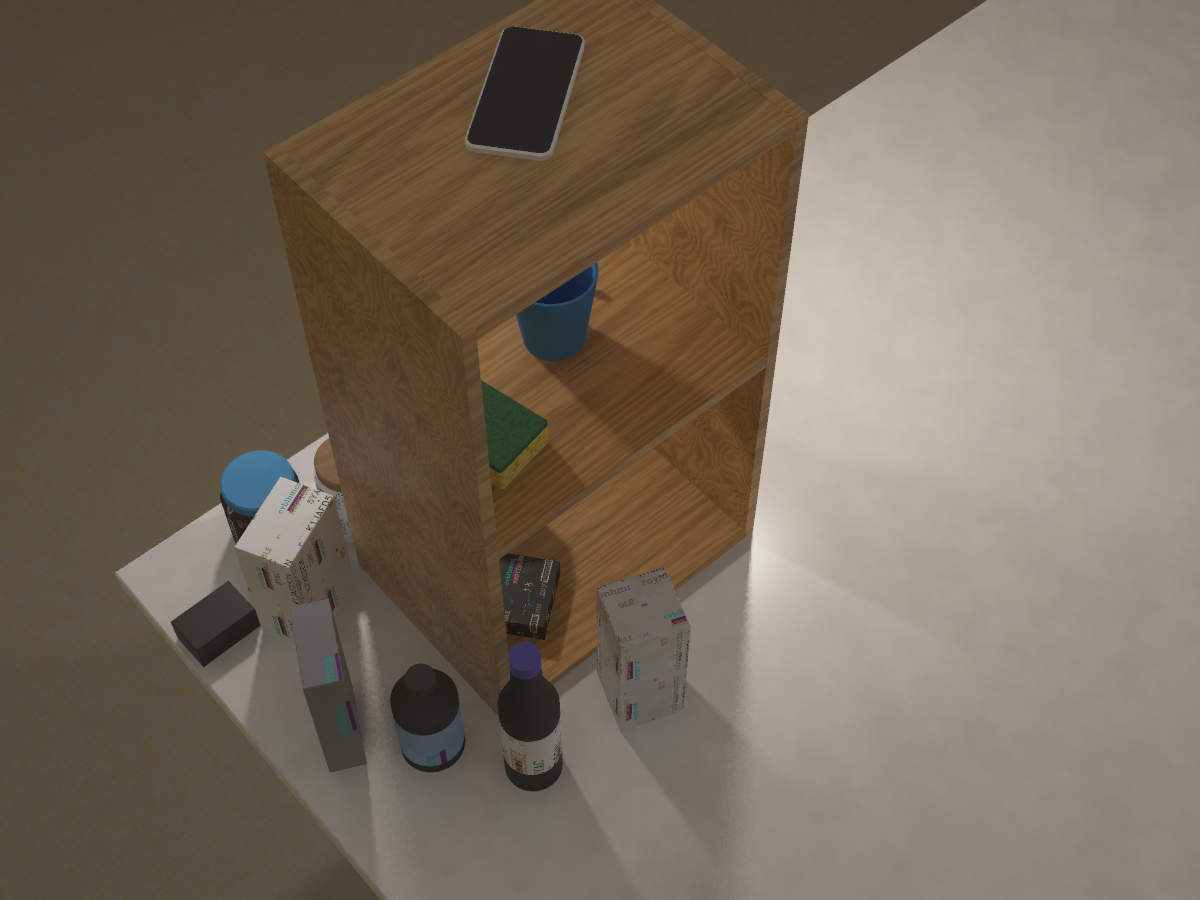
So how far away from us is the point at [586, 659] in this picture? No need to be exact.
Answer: 1.8 m
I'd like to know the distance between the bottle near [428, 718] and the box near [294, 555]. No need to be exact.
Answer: 0.2 m
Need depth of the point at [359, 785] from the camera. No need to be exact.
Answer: 1.7 m
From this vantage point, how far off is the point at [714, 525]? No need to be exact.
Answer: 1.8 m
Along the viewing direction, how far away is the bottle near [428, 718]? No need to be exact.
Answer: 1.6 m
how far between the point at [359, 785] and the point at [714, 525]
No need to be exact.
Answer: 0.5 m
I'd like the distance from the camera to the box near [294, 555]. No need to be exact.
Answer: 1.6 m
